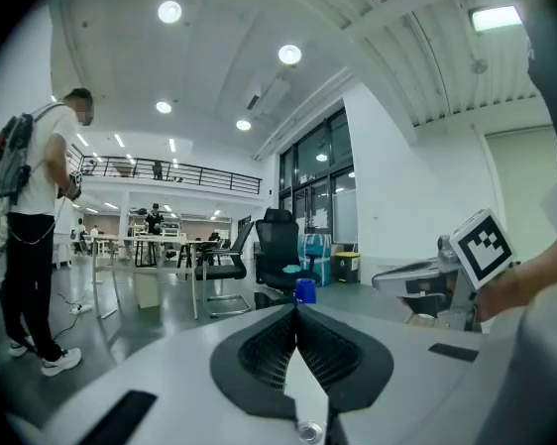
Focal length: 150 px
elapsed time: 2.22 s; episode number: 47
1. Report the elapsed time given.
The elapsed time is 2.22 s.
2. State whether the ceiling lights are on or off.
The ceiling lights are on.
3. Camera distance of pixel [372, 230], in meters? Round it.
2.4 m
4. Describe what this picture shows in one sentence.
A wide-angle view of a bright, high-ceilinged workspace with desks, black office chairs, a person wearing a backpack on the left, and a hand near a device bearing a black-and-white marker on the right.
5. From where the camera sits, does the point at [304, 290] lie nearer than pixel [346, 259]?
yes
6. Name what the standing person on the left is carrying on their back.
A backpack.
